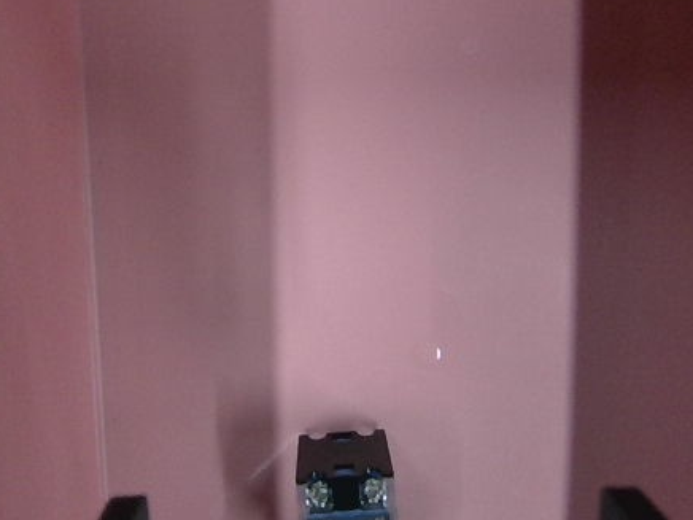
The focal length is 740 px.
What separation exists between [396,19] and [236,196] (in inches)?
2.94

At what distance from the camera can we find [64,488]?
0.705 feet

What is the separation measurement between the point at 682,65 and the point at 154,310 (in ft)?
0.609

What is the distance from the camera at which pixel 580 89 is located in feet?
0.774

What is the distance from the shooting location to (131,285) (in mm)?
236

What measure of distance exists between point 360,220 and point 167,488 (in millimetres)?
111

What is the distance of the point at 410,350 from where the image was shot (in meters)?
0.246

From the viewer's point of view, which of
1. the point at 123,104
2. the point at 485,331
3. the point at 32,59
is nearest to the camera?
the point at 32,59

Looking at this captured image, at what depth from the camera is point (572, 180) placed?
0.789 ft

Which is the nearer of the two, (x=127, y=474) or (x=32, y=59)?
(x=32, y=59)

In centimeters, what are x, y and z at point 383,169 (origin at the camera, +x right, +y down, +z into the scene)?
(1.2, -2.9, 23.6)

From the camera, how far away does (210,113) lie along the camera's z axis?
9.01 inches

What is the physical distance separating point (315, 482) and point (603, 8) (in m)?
0.170

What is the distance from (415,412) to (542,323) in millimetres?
51

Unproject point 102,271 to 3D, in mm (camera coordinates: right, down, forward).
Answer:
(-78, 4, 234)

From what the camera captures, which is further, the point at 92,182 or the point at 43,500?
the point at 92,182

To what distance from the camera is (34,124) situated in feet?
0.638

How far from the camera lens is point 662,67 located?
0.775 feet

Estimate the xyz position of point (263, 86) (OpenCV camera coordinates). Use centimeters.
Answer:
(-2.6, -5.4, 22.9)

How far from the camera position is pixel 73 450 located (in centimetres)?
22.2

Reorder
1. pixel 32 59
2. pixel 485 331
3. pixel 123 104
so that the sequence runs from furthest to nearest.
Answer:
pixel 485 331 → pixel 123 104 → pixel 32 59

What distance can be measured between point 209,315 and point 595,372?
0.426 feet
